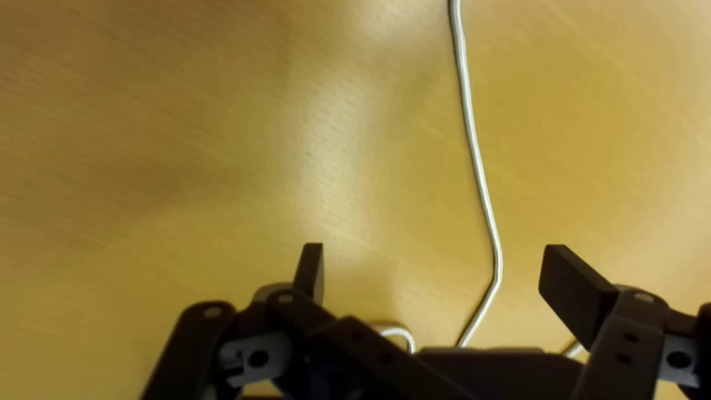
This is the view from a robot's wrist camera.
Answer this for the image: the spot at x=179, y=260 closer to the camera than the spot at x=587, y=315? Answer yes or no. No
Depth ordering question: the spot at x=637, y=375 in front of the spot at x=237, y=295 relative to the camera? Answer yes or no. Yes
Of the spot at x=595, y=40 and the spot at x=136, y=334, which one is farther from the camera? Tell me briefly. The spot at x=136, y=334 is further away.
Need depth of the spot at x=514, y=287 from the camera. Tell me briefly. 386 mm from the camera.
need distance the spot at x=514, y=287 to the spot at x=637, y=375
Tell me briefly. Approximately 325 mm.
